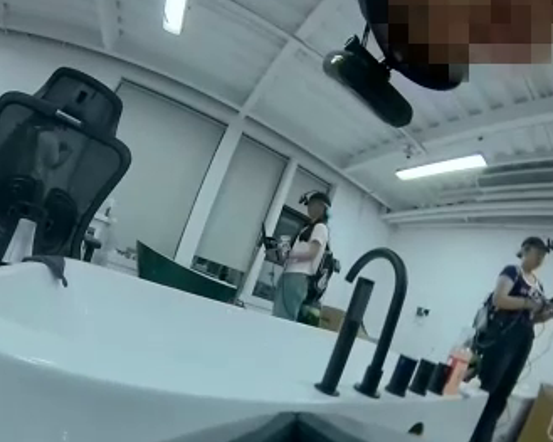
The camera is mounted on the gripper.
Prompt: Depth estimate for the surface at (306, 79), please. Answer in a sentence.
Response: From the viewpoint of this photo, the surface at (306, 79) is 275.7cm away.

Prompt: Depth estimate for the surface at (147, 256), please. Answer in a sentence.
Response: From the viewpoint of this photo, the surface at (147, 256) is 232.5cm away.

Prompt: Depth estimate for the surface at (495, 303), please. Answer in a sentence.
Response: From the viewpoint of this photo, the surface at (495, 303) is 131.7cm away.

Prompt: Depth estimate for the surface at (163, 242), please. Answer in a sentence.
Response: From the viewpoint of this photo, the surface at (163, 242) is 306.6cm away.

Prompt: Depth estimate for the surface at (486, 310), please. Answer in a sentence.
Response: From the viewpoint of this photo, the surface at (486, 310) is 142.9cm away.

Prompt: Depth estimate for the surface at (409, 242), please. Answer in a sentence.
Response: From the viewpoint of this photo, the surface at (409, 242) is 407.4cm away.

